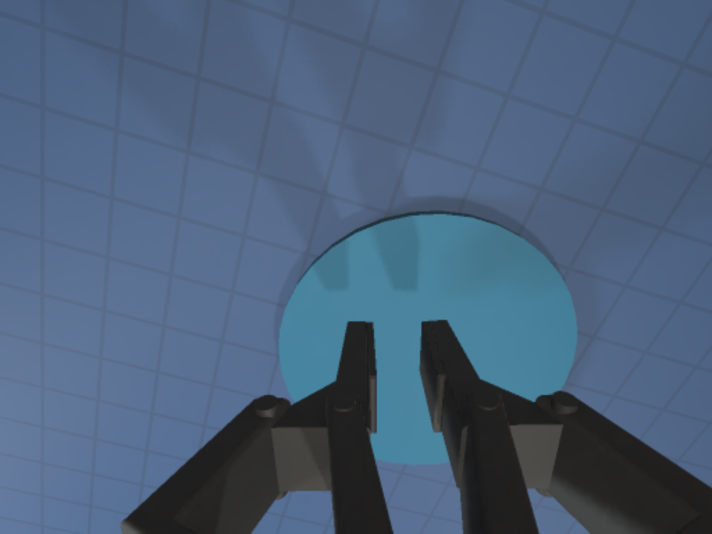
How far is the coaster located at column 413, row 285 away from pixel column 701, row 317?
9.8cm
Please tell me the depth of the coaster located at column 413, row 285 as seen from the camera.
12.6cm
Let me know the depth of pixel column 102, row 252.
12.8cm
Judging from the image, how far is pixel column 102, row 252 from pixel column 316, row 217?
7.0cm
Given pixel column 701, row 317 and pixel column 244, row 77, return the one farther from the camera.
Pixel column 701, row 317
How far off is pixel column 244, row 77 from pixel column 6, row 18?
6.2cm
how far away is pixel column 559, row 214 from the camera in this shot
12.1cm
